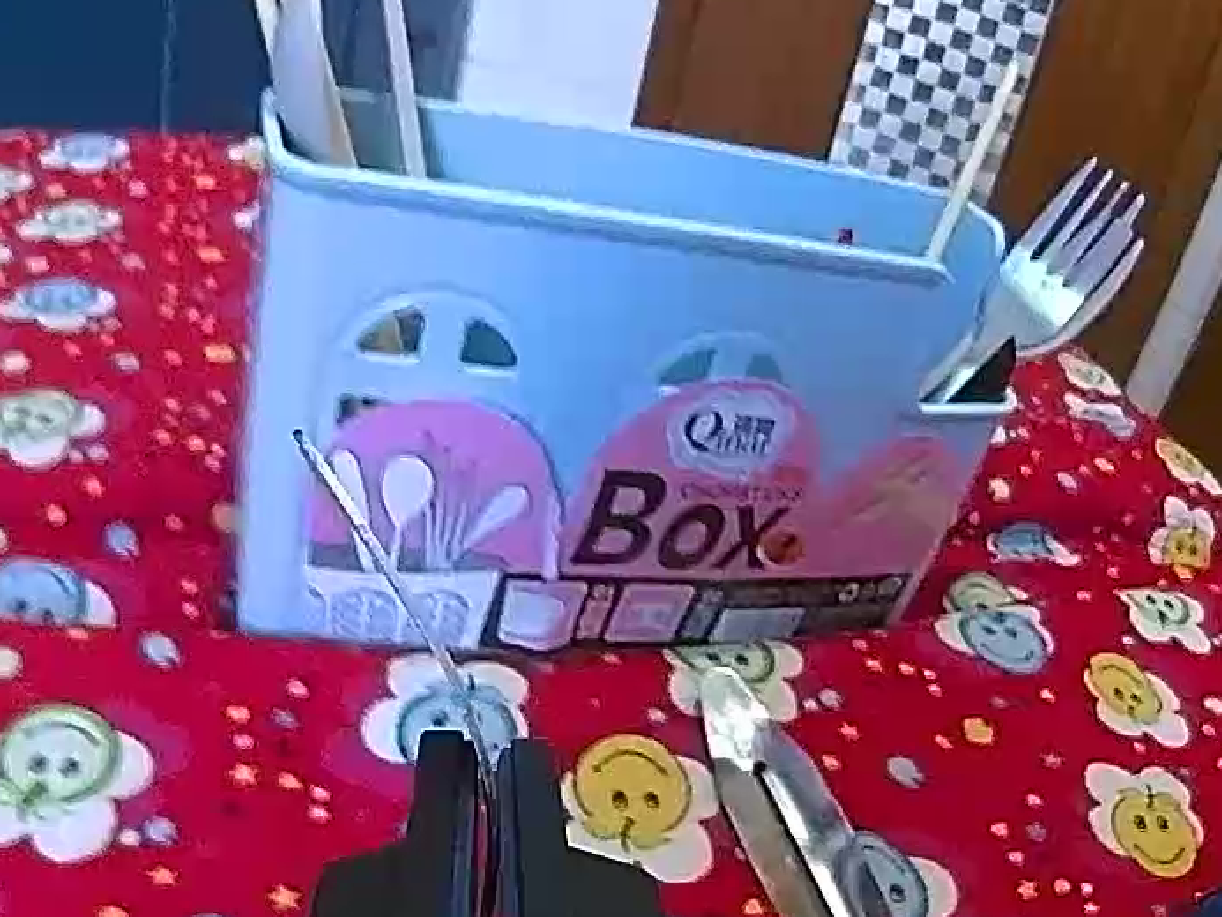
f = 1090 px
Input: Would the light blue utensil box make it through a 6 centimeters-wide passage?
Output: no
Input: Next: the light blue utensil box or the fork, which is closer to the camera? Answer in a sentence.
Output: In the depth comparison of the light blue utensil box and the fork, the closer one is the light blue utensil box.
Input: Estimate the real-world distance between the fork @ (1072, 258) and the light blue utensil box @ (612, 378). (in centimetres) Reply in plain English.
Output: Straight-line distance, the fork @ (1072, 258) to the light blue utensil box @ (612, 378): 14.0 centimeters.
